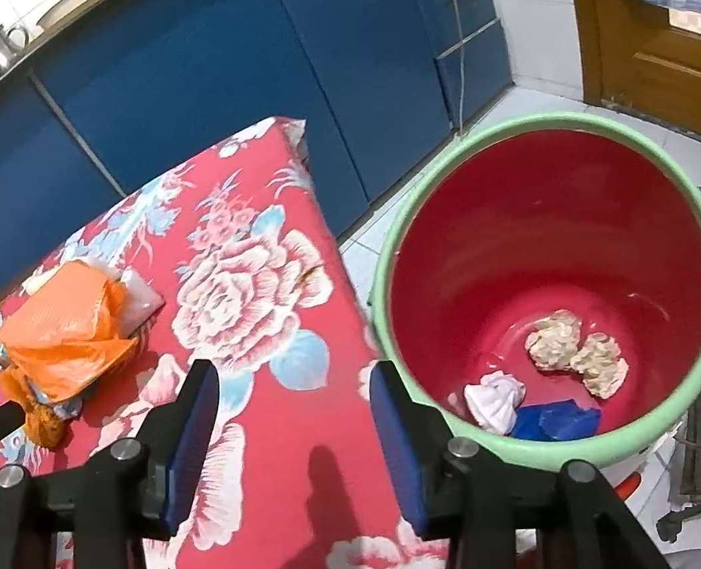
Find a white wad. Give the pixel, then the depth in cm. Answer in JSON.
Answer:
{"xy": [494, 400], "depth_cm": 38.9}

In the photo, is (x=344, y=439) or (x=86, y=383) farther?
(x=86, y=383)

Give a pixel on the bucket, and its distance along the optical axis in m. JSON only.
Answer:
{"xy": [552, 132], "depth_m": 0.273}

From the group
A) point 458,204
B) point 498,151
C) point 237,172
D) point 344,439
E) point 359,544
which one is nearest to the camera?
point 359,544

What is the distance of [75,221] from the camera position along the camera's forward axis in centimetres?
59.9

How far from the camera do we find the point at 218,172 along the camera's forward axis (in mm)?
383

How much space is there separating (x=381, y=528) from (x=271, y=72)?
0.79m

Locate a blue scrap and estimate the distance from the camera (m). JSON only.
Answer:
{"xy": [554, 420], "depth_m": 0.366}

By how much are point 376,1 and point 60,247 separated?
33.21 inches

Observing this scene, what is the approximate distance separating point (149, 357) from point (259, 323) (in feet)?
0.29

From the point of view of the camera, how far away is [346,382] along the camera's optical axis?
0.20m

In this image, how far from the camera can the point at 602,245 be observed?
0.34 metres

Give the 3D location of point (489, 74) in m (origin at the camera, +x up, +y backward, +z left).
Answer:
(0.676, -1.169, -0.480)

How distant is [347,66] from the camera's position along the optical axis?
83.0cm

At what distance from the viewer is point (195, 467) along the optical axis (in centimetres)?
8.6

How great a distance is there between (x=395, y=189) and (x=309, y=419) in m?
0.99

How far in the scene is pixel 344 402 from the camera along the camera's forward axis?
189 millimetres

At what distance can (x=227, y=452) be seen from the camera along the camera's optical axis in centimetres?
19.1

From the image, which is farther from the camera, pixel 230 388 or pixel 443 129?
pixel 443 129

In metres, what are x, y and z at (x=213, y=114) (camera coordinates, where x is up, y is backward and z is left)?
(0.319, -0.686, 0.250)
